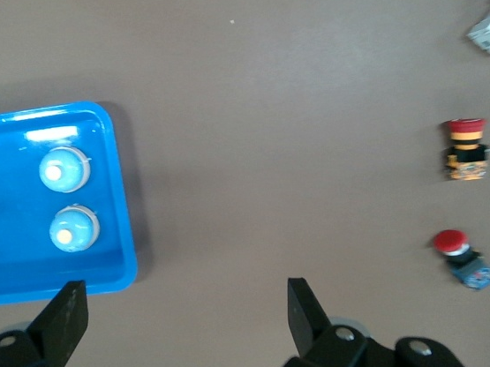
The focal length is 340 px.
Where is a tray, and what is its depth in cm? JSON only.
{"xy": [4, 213], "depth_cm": 49.8}
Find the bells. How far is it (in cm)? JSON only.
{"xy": [64, 169], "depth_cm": 44.6}
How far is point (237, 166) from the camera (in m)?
0.472
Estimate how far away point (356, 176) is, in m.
0.464
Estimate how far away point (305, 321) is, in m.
0.120
